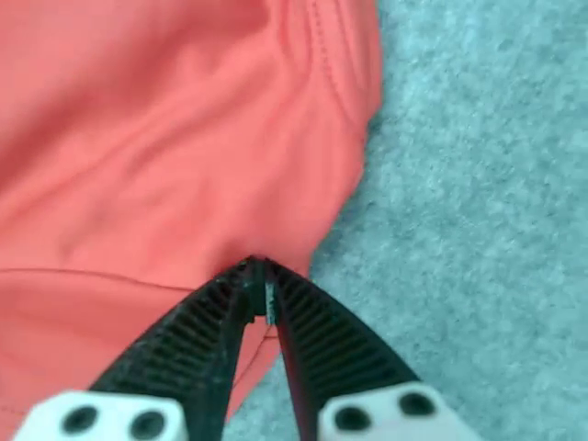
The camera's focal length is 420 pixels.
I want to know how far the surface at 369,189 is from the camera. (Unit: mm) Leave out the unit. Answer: 147
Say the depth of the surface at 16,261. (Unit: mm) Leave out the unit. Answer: 136
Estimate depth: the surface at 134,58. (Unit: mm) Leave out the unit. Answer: 125
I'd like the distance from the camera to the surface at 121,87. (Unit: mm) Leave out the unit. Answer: 128
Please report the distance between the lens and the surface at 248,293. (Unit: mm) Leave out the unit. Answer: 121
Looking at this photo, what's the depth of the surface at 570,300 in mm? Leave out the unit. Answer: 164
